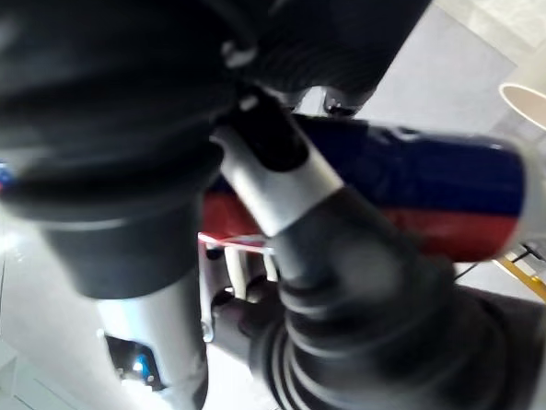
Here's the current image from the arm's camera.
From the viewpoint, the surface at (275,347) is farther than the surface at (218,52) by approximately 7.6 cm.
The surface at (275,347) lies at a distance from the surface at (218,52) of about 12.4 cm.
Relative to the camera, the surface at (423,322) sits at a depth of 7.6 cm.
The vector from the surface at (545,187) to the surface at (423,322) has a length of 9.4 cm.
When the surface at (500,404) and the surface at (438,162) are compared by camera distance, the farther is the surface at (438,162).
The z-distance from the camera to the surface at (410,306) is 7.5 cm.
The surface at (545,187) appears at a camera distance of 12.0 cm.
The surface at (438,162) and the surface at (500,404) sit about 8.1 cm from each other.
